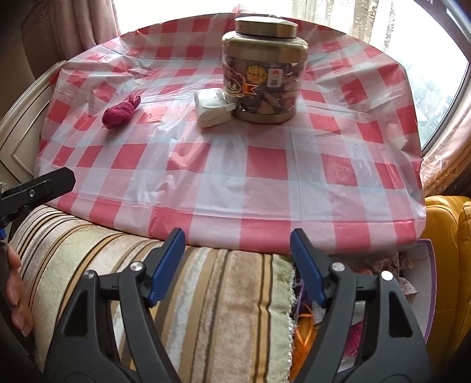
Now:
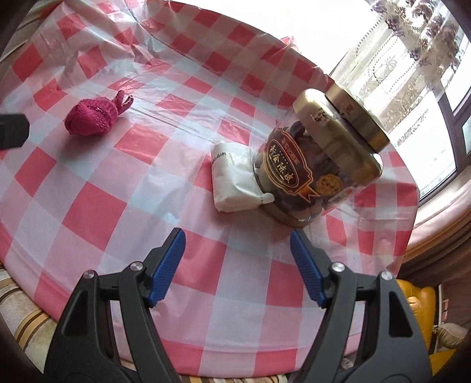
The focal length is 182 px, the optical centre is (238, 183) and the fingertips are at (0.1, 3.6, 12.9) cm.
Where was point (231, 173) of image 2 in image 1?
[201, 102]
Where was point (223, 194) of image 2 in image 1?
[199, 114]
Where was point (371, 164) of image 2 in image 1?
[288, 46]
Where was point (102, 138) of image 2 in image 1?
[128, 124]
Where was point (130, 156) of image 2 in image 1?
[146, 124]
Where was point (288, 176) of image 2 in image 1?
[234, 86]
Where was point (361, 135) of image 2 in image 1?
[261, 35]
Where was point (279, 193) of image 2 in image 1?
[242, 102]
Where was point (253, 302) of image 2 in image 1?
[235, 175]
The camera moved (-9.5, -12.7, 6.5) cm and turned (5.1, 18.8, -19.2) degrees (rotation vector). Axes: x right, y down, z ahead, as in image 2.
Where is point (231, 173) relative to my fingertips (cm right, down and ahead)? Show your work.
In image 1: (201, 102)
Lens distortion: too large to triangulate
Depth by eye ≈ 19.5 cm
Right of the camera = (x − centre x) × depth ÷ focal length = (231 − 238) × 19.5 ÷ 182 = -0.8 cm
Down from the camera = (y − centre y) × depth ÷ focal length = (173 − 183) × 19.5 ÷ 182 = -1.1 cm
From the fingertips = (right, down, depth) − fingertips = (-0.8, -1.1, 19.5) − (0.1, 3.6, 12.9) = (-0.9, -4.7, 6.6) cm
Would the fingertips close on that exact spot? no
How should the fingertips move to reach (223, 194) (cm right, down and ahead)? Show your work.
In image 1: (199, 114)
Lens distortion: too large to triangulate
Depth by eye ≈ 18.6 cm
Right of the camera = (x − centre x) × depth ÷ focal length = (223 − 238) × 18.6 ÷ 182 = -1.5 cm
Down from the camera = (y − centre y) × depth ÷ focal length = (194 − 183) × 18.6 ÷ 182 = 1.1 cm
From the fingertips = (right, down, depth) − fingertips = (-1.5, 1.1, 18.6) − (0.1, 3.6, 12.9) = (-1.6, -2.5, 5.7) cm
Would the fingertips close on that exact spot? no
